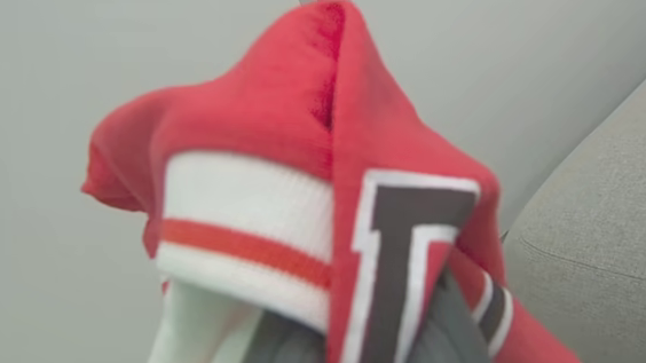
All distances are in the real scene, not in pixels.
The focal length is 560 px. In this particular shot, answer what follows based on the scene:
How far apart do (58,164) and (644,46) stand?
4.124 ft

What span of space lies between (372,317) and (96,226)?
1.748 ft

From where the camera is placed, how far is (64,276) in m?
0.541

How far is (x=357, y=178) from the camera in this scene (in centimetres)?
7.2

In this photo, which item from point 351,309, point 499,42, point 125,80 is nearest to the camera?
point 351,309

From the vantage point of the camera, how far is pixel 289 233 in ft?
0.234

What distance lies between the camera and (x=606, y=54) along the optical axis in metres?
1.123

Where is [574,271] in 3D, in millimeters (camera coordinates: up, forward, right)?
(-78, 463, 217)

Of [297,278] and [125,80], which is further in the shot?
[125,80]

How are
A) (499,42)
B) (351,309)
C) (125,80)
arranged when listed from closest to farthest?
1. (351,309)
2. (125,80)
3. (499,42)

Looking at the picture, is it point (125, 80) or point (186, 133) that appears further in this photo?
point (125, 80)

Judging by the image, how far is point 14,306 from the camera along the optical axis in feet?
1.700

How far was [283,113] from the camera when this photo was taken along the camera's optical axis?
0.255 feet

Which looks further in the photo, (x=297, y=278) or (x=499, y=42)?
(x=499, y=42)

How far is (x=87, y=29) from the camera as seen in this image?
52.6 centimetres

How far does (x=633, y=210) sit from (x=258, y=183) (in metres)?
0.472

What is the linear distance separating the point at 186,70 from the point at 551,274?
41.1 cm

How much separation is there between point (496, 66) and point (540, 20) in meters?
0.157

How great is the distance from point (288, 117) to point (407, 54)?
72.4 cm

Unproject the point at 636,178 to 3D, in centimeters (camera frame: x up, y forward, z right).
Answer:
(0.3, 48.8, 29.1)

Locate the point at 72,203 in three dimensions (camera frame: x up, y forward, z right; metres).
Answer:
(-0.020, 0.537, -0.229)

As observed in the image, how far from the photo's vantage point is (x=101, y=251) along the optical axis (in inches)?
21.96

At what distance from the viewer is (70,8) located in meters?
0.516
